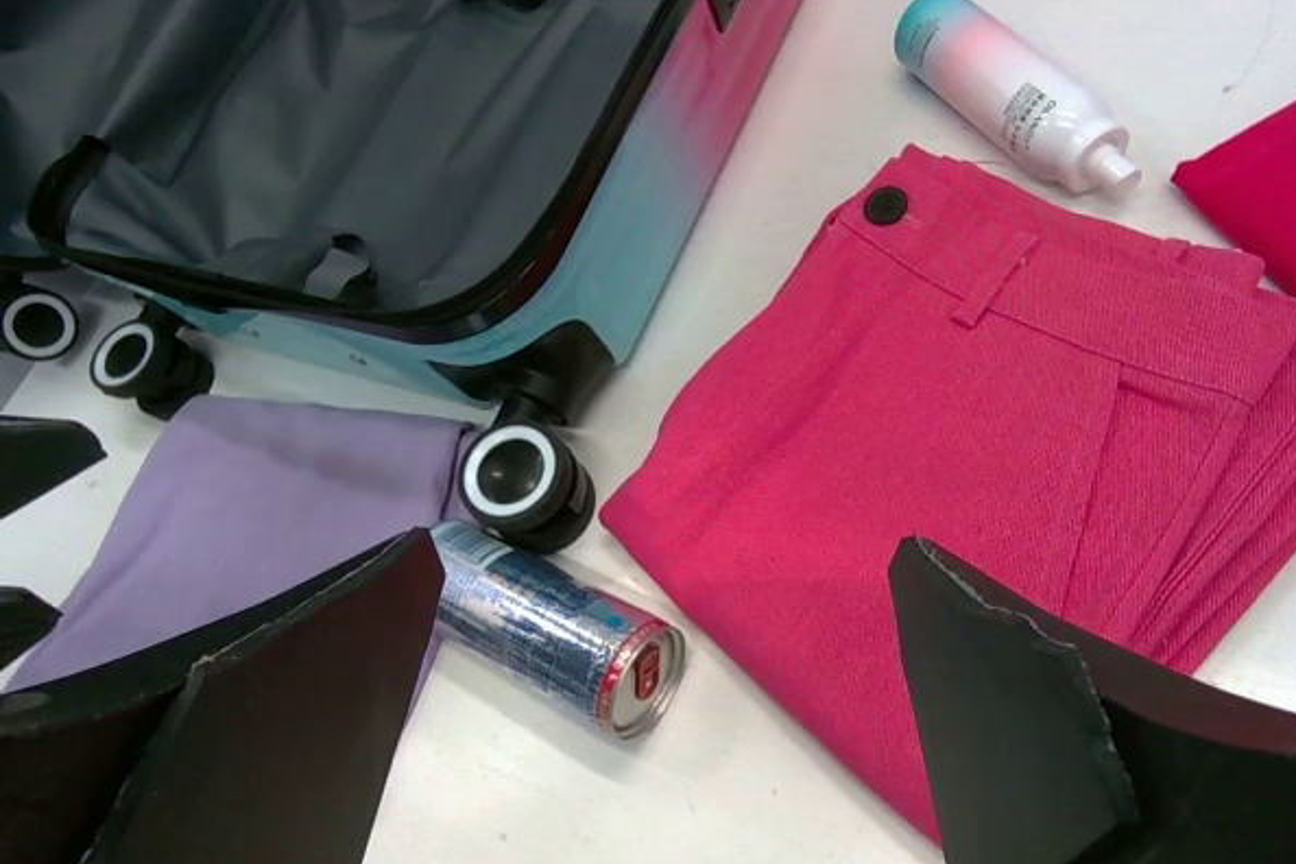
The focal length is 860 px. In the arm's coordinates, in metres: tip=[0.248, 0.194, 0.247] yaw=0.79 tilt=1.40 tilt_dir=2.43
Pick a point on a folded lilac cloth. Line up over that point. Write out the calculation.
Folded lilac cloth: pixel (241, 505)
Spot straight below the gripper: (874, 758)
Error right in the picture ~ -0.359 m
Error up in the picture ~ 0.161 m
Picture right, in the arm's axes = (cos(yaw), sin(yaw)) = (cos(0.79), sin(0.79)) = (0.704, 0.710)
Picture up, in the arm's axes = (-sin(yaw), cos(yaw)) = (-0.710, 0.704)
Move = error right * picture right + error up * picture up = -0.359 * (0.704, 0.710) + 0.161 * (-0.710, 0.704) = (-0.367, -0.142) m
New position = tip + move = (0.248, 0.194) + (-0.367, -0.142) = (-0.119, 0.052) m
Distance to move = sqrt((-0.367)**2 + (-0.142)**2) = 0.394 m
Lined up to begin with (within 0.02 m)? 0.394 >= 0.02, so no
